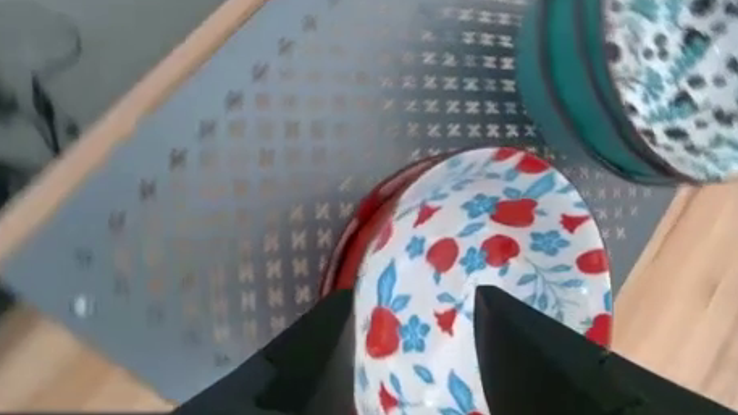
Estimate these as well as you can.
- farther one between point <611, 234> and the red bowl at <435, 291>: point <611, 234>
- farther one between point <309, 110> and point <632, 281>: point <632, 281>
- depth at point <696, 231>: 535 millimeters
